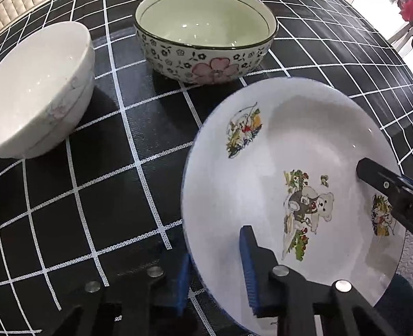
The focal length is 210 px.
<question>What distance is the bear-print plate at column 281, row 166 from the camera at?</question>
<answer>roughly 5.5 in</answer>
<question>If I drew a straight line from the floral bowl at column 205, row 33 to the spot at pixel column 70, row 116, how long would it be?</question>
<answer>roughly 5.3 in</answer>
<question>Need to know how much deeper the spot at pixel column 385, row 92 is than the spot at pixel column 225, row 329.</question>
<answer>roughly 3.7 in</answer>
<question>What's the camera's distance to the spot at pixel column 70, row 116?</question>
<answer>roughly 4.2 in</answer>
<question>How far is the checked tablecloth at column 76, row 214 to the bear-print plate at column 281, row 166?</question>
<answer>roughly 5.8 in</answer>
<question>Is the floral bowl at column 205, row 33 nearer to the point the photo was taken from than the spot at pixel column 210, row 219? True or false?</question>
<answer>false</answer>
